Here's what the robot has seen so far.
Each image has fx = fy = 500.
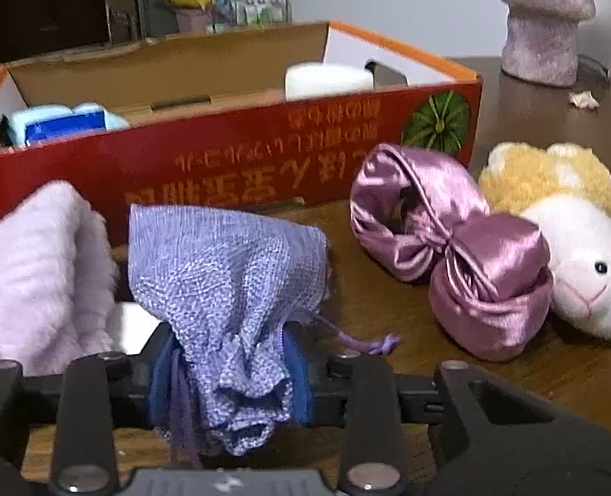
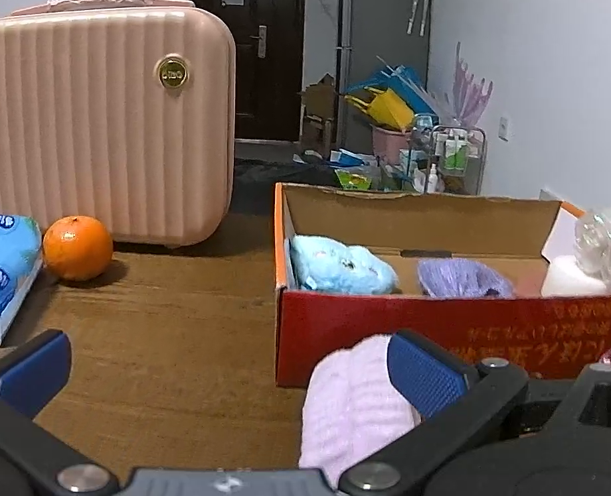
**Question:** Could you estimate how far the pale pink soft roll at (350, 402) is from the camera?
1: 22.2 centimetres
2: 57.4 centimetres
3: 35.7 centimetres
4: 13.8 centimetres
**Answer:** 1

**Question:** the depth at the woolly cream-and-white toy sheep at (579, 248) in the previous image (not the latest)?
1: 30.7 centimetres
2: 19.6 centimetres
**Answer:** 2

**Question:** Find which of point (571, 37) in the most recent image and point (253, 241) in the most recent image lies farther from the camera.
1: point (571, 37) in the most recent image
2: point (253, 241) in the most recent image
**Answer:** 1

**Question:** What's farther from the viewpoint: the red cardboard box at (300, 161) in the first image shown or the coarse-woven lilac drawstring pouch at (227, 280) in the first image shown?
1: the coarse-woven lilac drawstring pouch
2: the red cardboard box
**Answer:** 2

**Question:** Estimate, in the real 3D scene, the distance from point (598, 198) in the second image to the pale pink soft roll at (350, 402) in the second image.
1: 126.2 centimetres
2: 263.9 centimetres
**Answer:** 1

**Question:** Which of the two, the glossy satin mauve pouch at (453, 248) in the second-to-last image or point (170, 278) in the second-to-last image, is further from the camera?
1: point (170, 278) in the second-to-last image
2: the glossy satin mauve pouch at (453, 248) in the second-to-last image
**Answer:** 2

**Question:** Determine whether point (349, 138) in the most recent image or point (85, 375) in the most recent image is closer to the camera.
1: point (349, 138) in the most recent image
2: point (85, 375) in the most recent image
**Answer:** 2

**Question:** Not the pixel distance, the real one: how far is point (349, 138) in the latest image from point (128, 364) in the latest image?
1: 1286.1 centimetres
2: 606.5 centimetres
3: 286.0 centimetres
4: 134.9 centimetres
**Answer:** 3

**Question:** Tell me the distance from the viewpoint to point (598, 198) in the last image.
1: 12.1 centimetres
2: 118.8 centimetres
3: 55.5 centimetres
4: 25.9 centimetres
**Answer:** 2

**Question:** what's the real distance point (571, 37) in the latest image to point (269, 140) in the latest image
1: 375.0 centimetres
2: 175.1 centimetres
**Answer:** 1

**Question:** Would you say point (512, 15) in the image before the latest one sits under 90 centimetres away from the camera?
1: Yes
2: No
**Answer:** 1

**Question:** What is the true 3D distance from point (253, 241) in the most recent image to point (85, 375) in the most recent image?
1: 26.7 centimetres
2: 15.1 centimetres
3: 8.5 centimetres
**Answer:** 1

